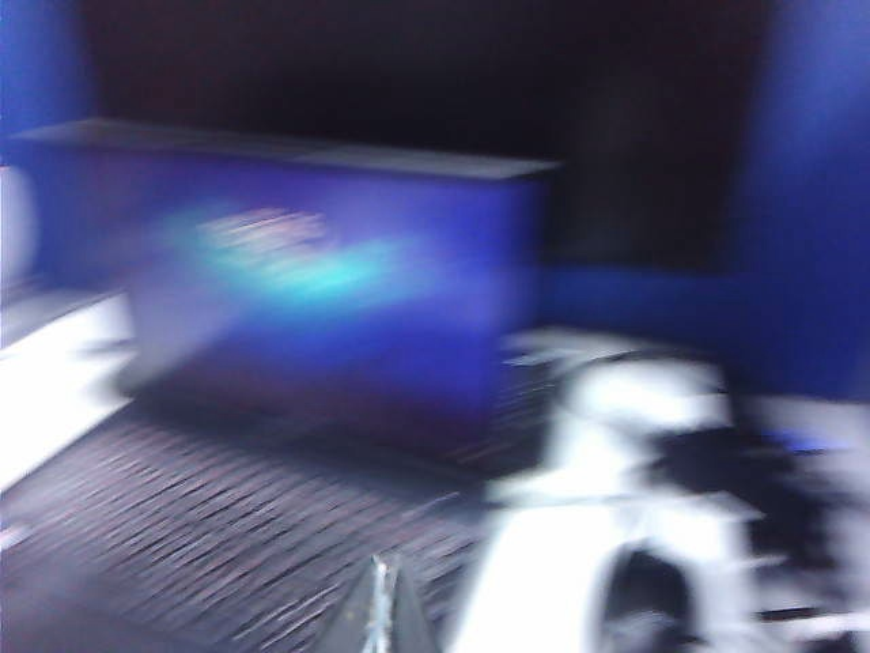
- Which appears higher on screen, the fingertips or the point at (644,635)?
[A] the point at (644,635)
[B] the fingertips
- [B] the fingertips
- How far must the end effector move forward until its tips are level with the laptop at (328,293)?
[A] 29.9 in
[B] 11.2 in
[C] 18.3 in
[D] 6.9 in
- [B] 11.2 in
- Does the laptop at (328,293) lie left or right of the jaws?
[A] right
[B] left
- [B] left
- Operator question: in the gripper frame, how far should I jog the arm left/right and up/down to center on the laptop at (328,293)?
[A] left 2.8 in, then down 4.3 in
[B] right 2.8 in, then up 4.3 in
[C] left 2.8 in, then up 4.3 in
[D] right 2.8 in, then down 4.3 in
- [A] left 2.8 in, then down 4.3 in
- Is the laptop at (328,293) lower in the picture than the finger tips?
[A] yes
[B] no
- [B] no
